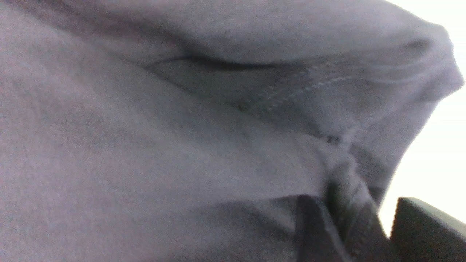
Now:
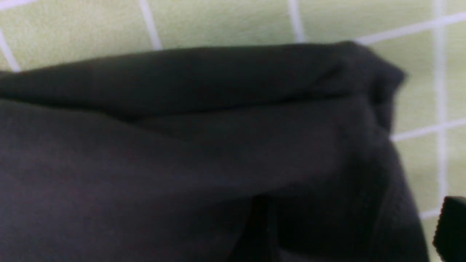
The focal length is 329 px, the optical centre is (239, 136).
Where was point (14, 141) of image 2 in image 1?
out of view
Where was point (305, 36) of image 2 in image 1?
out of view
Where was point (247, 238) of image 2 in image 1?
on the gripper
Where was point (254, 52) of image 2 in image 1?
out of view
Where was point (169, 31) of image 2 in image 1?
out of view
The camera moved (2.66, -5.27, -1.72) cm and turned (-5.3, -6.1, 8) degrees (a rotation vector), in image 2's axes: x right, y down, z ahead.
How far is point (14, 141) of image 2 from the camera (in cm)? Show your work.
In image 1: out of view, so can't triangulate
Depth ≈ 10.3 cm
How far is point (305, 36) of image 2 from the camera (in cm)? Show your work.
In image 1: out of view, so can't triangulate
Depth ≈ 10.9 cm
